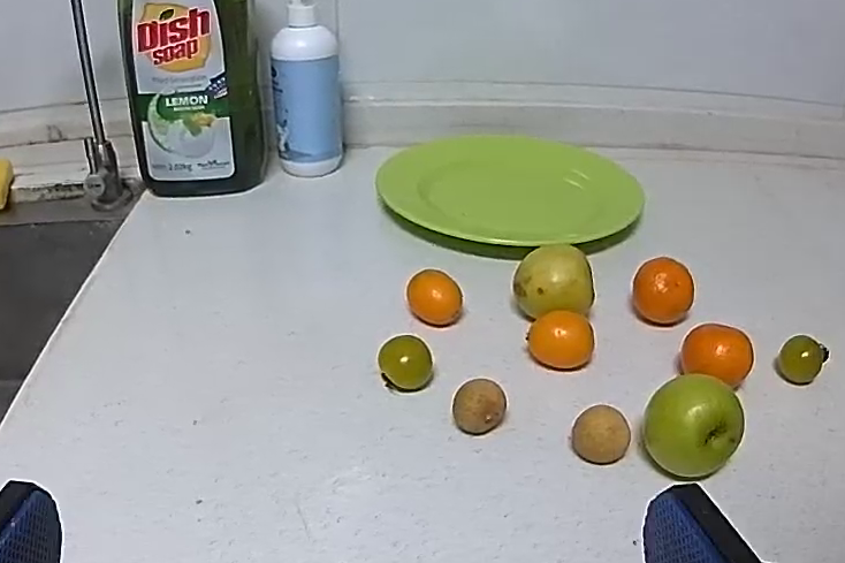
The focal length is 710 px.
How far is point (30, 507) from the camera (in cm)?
9.6
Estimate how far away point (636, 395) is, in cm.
36.9
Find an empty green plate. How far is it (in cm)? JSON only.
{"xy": [509, 192], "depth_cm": 58.8}
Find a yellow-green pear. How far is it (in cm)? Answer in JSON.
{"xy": [553, 280], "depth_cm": 40.7}
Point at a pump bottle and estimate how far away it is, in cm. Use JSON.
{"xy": [304, 86], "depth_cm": 59.6}
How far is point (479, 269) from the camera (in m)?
0.491
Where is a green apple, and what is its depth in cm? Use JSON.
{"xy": [693, 426], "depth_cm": 29.2}
